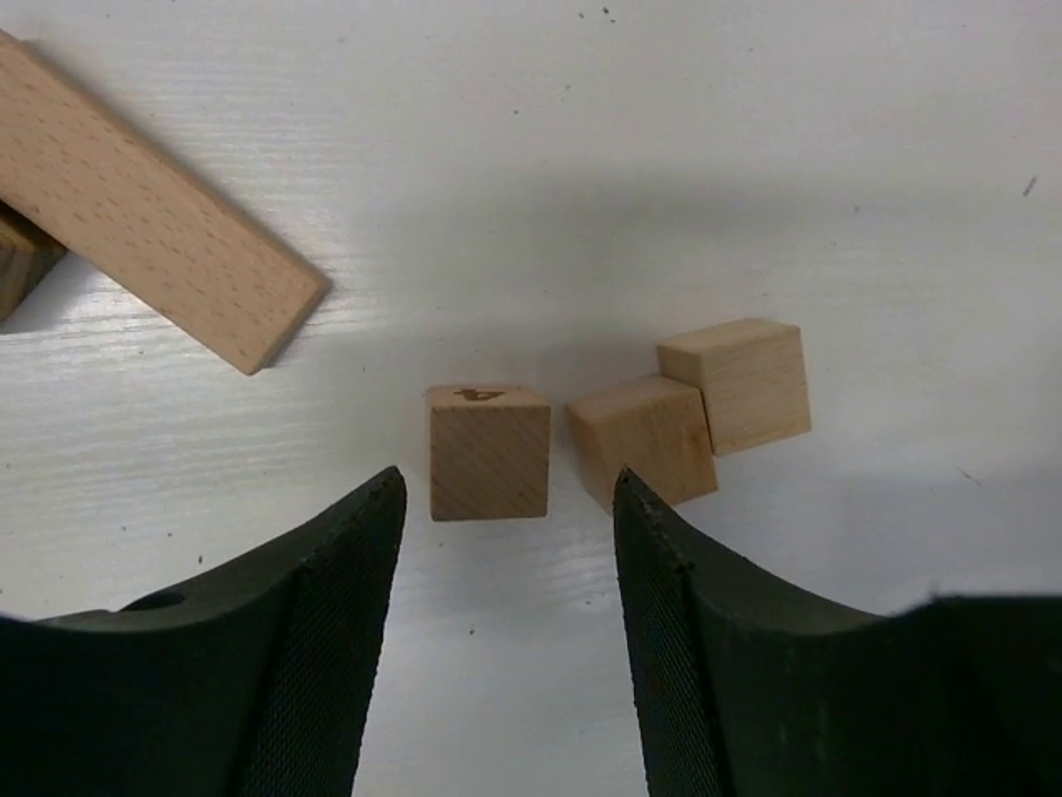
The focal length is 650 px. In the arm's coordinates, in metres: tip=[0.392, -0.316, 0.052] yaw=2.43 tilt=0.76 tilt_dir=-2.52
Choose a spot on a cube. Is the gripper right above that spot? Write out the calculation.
Cube: pixel (488, 432)
Where the gripper would land: (495, 464)
Error right in the image: about -0.002 m
Error up in the image: about 0.008 m
Image right, in the arm's axes = (cos(yaw), sin(yaw)) = (cos(2.43), sin(2.43)) = (-0.757, 0.653)
Image up, in the arm's axes = (-sin(yaw), cos(yaw)) = (-0.653, -0.757)
Move = error right * image right + error up * image up = -0.002 * (-0.757, 0.653) + 0.008 * (-0.653, -0.757) = (-0.004, -0.007) m
New position = tip + move = (0.392, -0.316) + (-0.004, -0.007) = (0.388, -0.323) m
Length of the move = sqrt((-0.004)^2 + (-0.007)^2) = 0.008 m
Lined up (within 0.02 m)? 0.008 < 0.02, so yes
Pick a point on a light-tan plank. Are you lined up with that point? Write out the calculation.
Light-tan plank: pixel (83, 175)
Where the gripper would land: (495, 464)
Error right in the image: about -0.092 m
Error up in the image: about 0.068 m
Image right, in the arm's axes = (cos(yaw), sin(yaw)) = (cos(2.43), sin(2.43)) = (-0.757, 0.653)
Image up, in the arm's axes = (-sin(yaw), cos(yaw)) = (-0.653, -0.757)
Move = error right * image right + error up * image up = -0.092 * (-0.757, 0.653) + 0.068 * (-0.653, -0.757) = (0.025, -0.112) m
New position = tip + move = (0.392, -0.316) + (0.025, -0.112) = (0.417, -0.428) m
Length of the move = sqrt(0.025^2 + (-0.112)^2) = 0.115 m
Lined up (within 0.02 m)? 0.115 >= 0.02, so no
